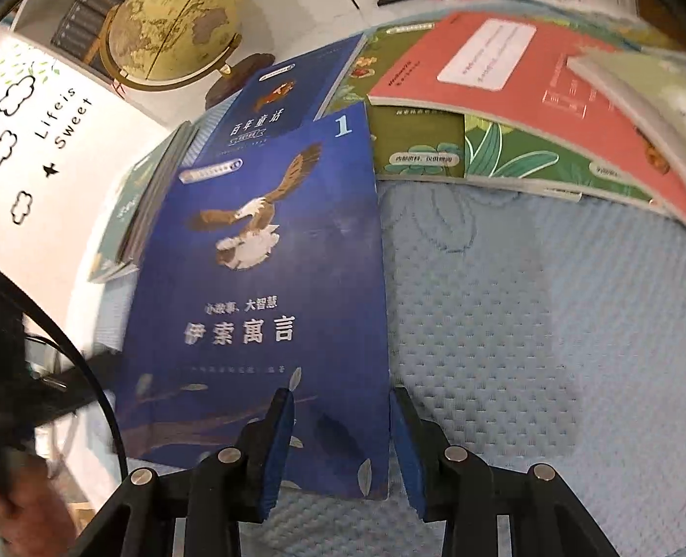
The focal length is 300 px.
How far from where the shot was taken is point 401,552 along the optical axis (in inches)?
3.36

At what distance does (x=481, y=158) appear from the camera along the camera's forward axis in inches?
5.03

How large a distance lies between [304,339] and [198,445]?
98mm

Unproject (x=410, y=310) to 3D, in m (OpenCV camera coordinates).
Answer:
(0.029, 0.013, 0.125)

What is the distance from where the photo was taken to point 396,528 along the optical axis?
9.2 cm

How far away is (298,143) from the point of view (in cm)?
20.3

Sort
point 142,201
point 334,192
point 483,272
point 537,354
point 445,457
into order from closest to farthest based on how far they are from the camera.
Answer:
1. point 445,457
2. point 537,354
3. point 483,272
4. point 334,192
5. point 142,201

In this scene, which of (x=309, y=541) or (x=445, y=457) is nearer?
(x=445, y=457)

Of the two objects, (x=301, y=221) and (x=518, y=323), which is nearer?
(x=518, y=323)

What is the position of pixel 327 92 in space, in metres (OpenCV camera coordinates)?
(-0.012, -0.157, 0.219)

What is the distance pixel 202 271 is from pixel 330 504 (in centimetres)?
17.0

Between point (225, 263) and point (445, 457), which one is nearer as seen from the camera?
point (445, 457)

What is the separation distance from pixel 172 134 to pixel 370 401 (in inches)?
17.37

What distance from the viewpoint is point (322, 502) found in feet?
0.359

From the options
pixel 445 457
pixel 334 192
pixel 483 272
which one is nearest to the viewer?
pixel 445 457

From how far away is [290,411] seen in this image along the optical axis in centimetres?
9.9

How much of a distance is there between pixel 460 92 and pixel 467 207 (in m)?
0.078

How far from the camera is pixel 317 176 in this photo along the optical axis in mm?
180

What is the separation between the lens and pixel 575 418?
78 mm

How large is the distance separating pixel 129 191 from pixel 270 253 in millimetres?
371

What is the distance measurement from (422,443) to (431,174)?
0.124 meters

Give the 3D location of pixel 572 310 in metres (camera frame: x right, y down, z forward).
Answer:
(0.092, 0.009, 0.095)

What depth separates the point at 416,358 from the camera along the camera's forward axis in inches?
4.58
